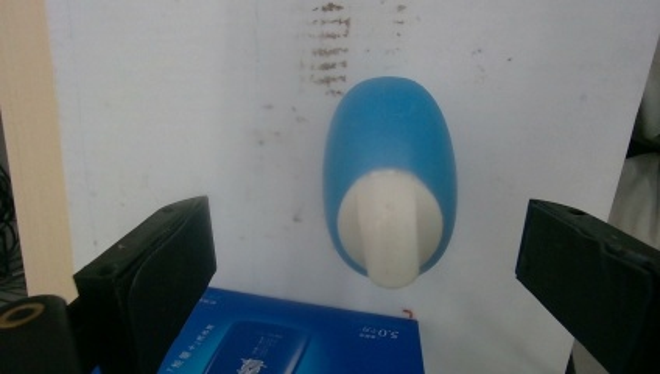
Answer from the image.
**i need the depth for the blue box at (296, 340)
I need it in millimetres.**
I'd estimate 274 mm.

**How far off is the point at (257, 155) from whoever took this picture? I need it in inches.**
About 12.0 in from the camera.

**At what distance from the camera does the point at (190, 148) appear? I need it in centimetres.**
Around 31.4 cm.

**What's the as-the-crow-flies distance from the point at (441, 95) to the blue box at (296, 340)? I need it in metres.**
Approximately 0.229 m.

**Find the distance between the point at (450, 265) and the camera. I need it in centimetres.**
About 29.9 cm.

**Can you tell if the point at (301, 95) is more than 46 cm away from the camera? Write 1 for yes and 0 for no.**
0

